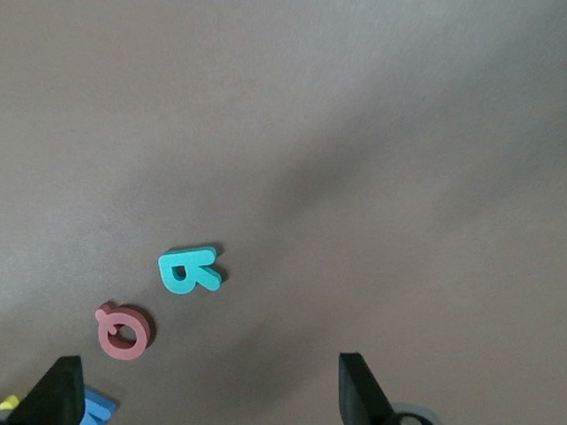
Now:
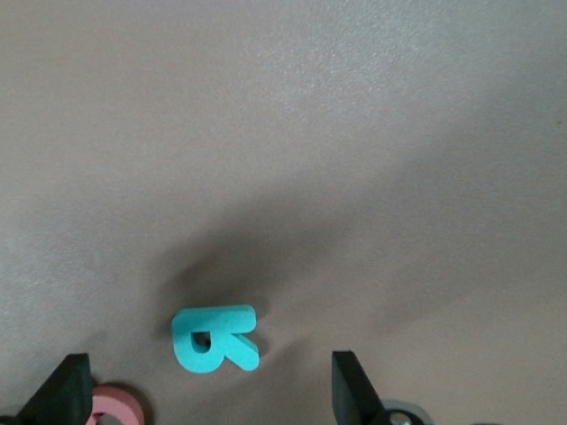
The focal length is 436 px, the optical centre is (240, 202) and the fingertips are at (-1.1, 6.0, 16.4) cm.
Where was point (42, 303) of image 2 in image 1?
[73, 253]
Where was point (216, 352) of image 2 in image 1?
[190, 279]
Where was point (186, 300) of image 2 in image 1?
[169, 244]
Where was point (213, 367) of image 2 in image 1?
[189, 289]
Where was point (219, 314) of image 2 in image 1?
[189, 253]
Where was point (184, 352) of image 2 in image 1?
[169, 280]
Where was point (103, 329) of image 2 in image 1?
[115, 269]
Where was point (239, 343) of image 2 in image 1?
[205, 272]
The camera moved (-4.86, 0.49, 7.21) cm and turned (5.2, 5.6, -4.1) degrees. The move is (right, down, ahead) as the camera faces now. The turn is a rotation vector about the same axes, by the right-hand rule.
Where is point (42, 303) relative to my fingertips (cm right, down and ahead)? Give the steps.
Match in image 1: (73, 253)
Lens distortion: small
With the camera's turn undone = (73, 253) rotated by (-5.2, -5.6, 4.1) degrees = (14, 282)
Disparity in x = 14 - 42 = -28 px
Pixels from centre = 14 - 240 = -226 px
Depth = (focal length × move right - pixels from centre × move ahead) / disparity = (436 × (-4.86) - (-226) × 7.21) / (-28) = (-2118.96 - (-1629.46)) / (-28) = -489.5 / (-28) = 17.5 cm
Right of the camera = (x - centre x) × depth / focal length = (42 - 240) × 17.5 / 436 = -7.9 cm
Down from the camera = (y - centre y) × depth / focal length = (303 - 202) × 17.5 / 436 = 4.1 cm
Offset = (right, down, depth) - fingertips = (-7.9, 4.1, 17.5) - (-1.1, 6.0, 16.4) = (-6.8, -1.9, 1.1) cm
If I closed now, would that point be between the fingertips? no
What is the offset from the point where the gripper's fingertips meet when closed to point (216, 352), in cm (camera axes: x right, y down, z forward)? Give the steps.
Match in image 1: (190, 279)
Lens distortion: small
With the camera's turn undone = (190, 279) rotated by (-5.2, -5.6, 4.1) degrees = (138, 317)
Disparity in x = 138 - 216 = -78 px
Pixels from centre = 138 - 240 = -102 px
Depth = (focal length × move right - pixels from centre × move ahead) / disparity = (436 × (-4.86) - (-102) × 7.21) / (-78) = (-2118.96 - (-735.42)) / (-78) = -1383.54 / (-78) = 17.7 cm
Right of the camera = (x - centre x) × depth / focal length = (216 - 240) × 17.7 / 436 = -1.0 cm
Down from the camera = (y - centre y) × depth / focal length = (352 - 202) × 17.7 / 436 = 6.1 cm
Offset = (right, down, depth) - fingertips = (-1.0, 6.1, 17.7) - (-1.1, 6.0, 16.4) = (0.1, 0.1, 1.3) cm
If I closed now, would that point be between the fingertips? maybe
